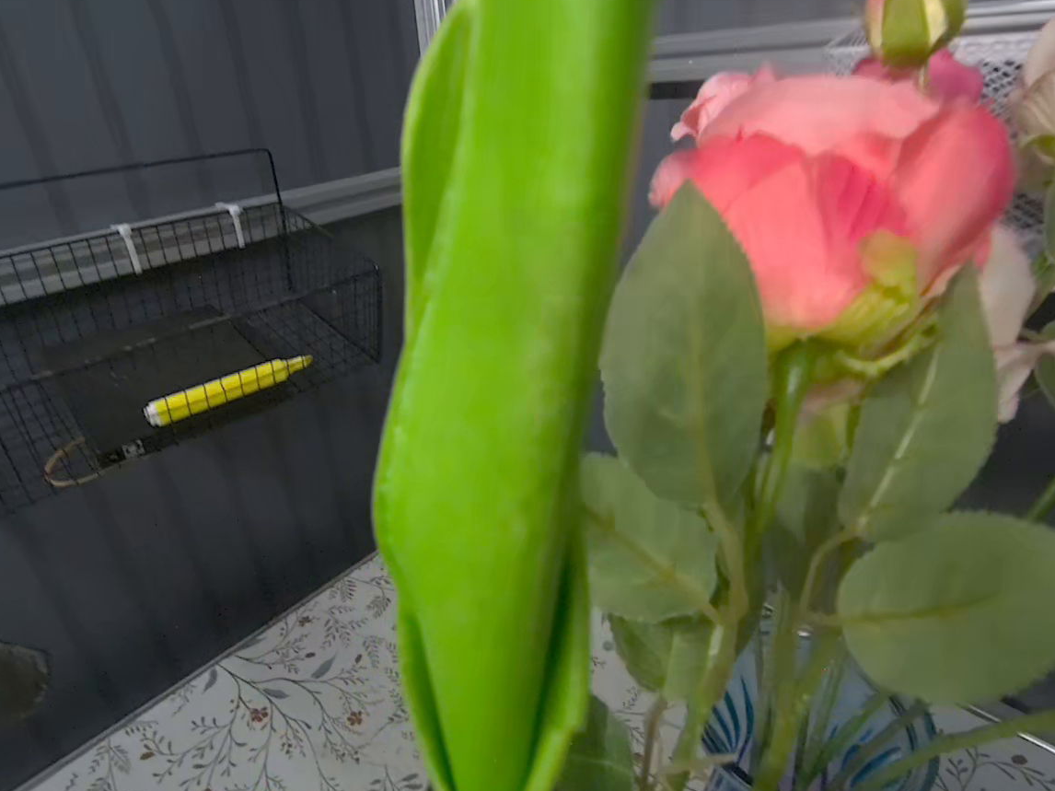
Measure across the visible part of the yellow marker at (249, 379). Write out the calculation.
Physical span ≈ 12.3 cm
Endpoints: (145, 418), (311, 357)
Apparent span = √((311 - 145)² + (418 - 357)²) = 177 px
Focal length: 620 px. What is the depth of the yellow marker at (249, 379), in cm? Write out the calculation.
Distance from the camera = focal length × physical span / apparent span = 620 × 12.3 / 177 = 43.1 cm
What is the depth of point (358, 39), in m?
0.614
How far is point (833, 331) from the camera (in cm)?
13.1
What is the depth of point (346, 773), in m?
0.505
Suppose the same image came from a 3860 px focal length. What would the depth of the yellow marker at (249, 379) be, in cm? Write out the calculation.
Distance from the camera = focal length × physical span / apparent span = 3860 × 12.3 / 177 = 268.2 cm
